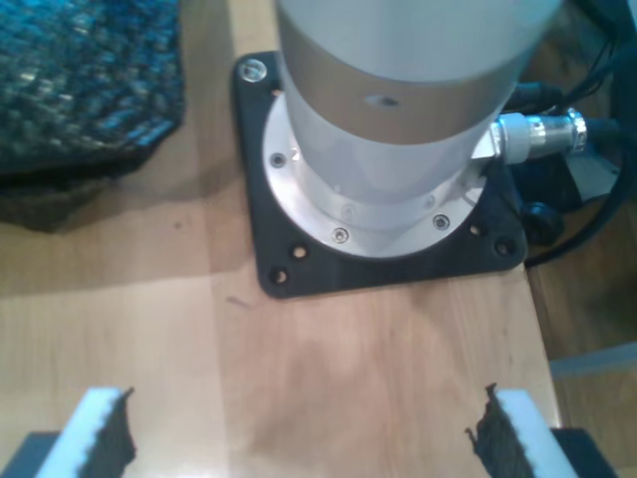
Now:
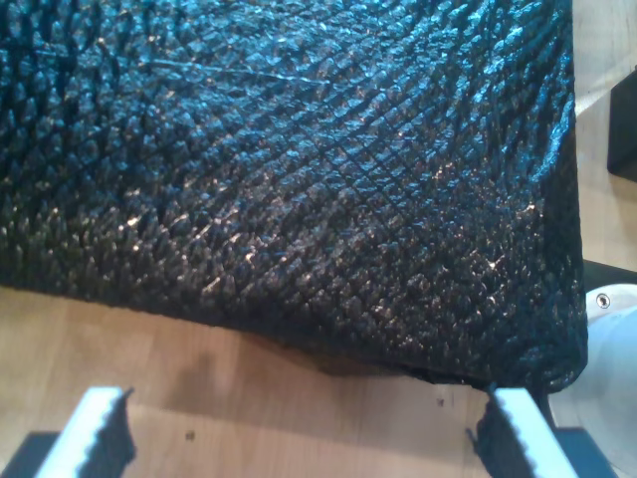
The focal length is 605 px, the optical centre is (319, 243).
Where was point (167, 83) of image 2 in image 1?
out of view
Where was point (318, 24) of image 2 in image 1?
out of view
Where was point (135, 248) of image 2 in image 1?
out of view
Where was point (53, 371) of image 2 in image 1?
out of view
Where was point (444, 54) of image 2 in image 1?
out of view
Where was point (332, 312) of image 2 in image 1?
out of view
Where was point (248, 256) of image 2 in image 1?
out of view
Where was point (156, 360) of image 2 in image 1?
out of view
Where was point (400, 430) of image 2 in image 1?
[142, 262]
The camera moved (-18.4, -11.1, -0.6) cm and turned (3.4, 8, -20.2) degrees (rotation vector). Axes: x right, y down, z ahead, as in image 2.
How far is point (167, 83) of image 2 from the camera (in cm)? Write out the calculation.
Match in image 1: out of view, so can't triangulate
Estimated depth ≈ 24.5 cm
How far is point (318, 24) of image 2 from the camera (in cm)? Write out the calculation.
Match in image 1: out of view, so can't triangulate
Estimated depth ≈ 27.5 cm
